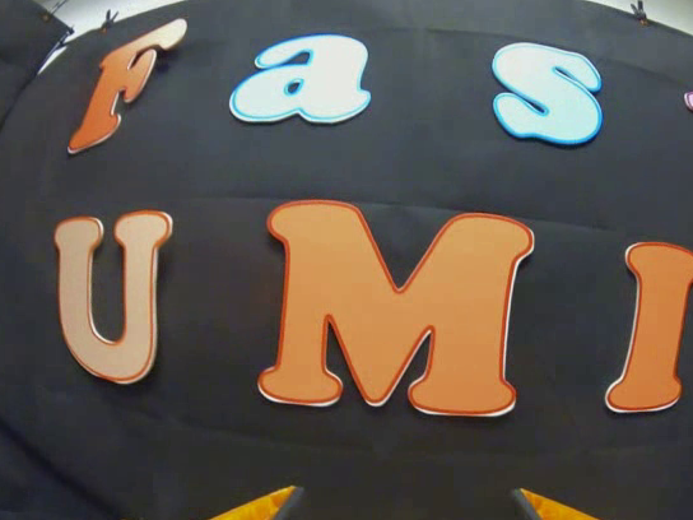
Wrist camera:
Relative to the camera, the spot at 398,300 sits at a depth of 54.7cm.
The distance between the lens and the spot at 507,224 is 55.2cm.
A straight line from the spot at 177,106 to the spot at 543,337 would be 76.0cm long.
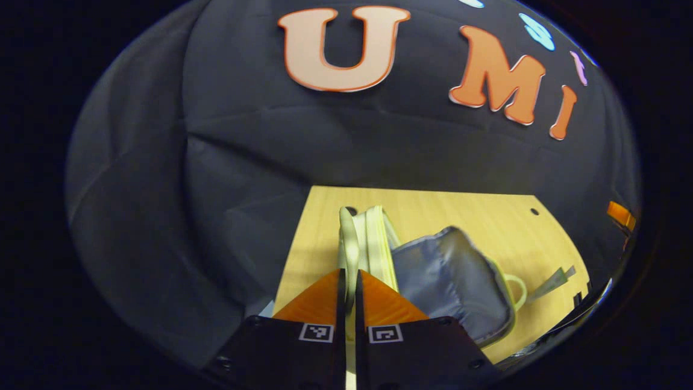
Relative to the camera, the spot at 348,105 sits at a depth of 50.9cm.
The distance between the lens and the spot at 306,305 is 8.5cm.
A straight line from the spot at 343,154 to the spot at 403,61 would be 39.0cm long.
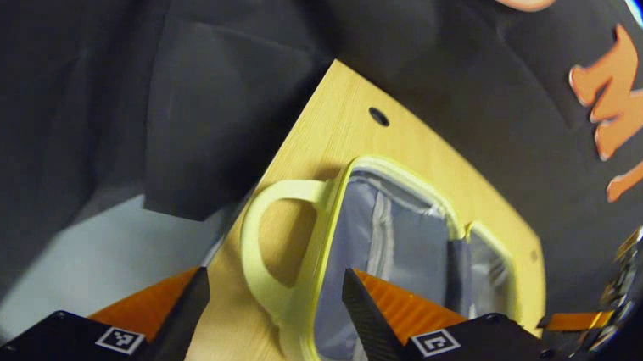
Relative to the camera, the pale floor at 100,266 sits at a depth of 68.0cm.
The distance between the lens and the spot at 227,176 is 83.6cm.
A straight line from the spot at 63,125 to the suitcase at 397,248 would be 62.8cm long.
